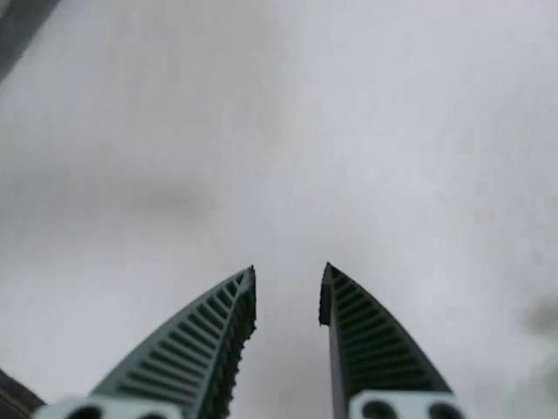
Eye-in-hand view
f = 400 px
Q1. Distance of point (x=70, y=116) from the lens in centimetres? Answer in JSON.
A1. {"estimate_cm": 15.4}

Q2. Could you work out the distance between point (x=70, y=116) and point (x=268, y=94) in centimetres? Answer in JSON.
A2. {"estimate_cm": 7.7}

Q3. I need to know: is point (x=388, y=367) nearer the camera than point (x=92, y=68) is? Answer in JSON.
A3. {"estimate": true}

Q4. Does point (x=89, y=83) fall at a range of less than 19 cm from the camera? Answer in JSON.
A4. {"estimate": true}

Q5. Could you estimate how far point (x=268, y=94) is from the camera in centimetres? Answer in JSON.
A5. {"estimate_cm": 15.2}

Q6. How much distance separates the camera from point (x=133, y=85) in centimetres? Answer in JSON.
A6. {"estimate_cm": 15.0}

